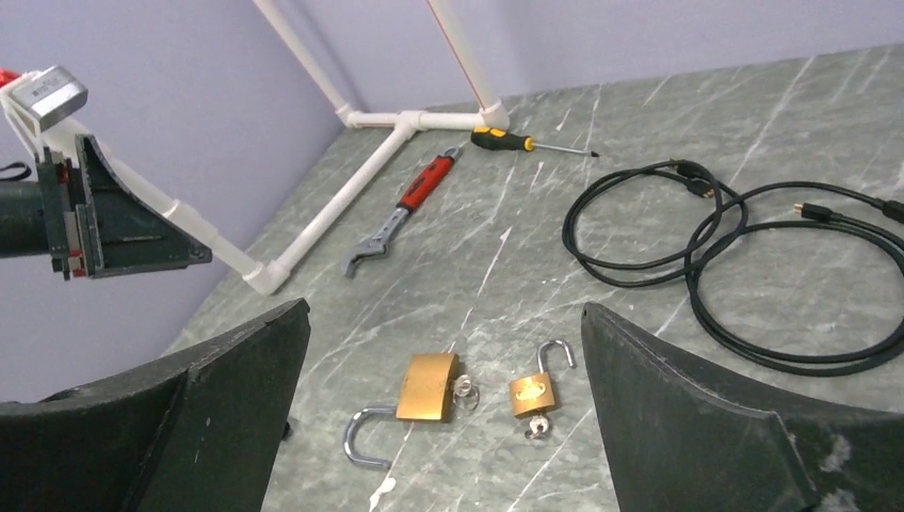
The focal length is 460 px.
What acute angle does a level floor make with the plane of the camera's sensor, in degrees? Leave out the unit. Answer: 49
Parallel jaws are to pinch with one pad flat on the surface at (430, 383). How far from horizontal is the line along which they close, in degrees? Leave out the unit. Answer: 89
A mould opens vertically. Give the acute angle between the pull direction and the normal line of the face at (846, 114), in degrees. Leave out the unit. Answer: 0
